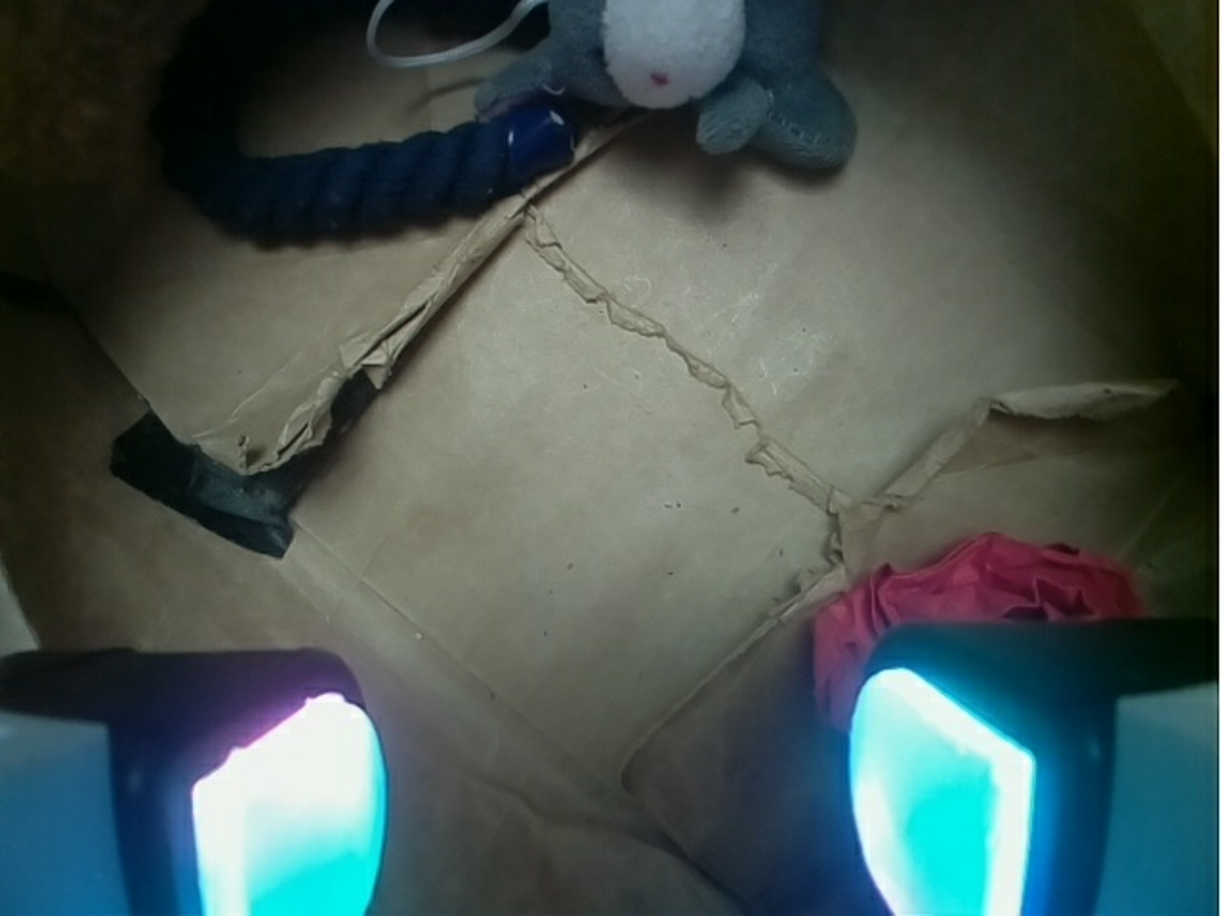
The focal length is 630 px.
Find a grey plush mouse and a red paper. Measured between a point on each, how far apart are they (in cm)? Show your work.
Grey plush mouse: at (739, 58), depth ≈ 10.9 cm
Red paper: at (998, 577), depth ≈ 11.9 cm
Gap across the image ≈ 10.9 cm
Depth gap = 11.9 - 10.9 = 1.0 cm
Distance = sqrt(gap across the image^2 + depth gap^2) = sqrt(10.9^2 + 1.0^2) = 10.9 cm
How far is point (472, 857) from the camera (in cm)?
14.9
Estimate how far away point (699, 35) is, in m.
0.099
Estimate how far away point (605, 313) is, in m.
0.146
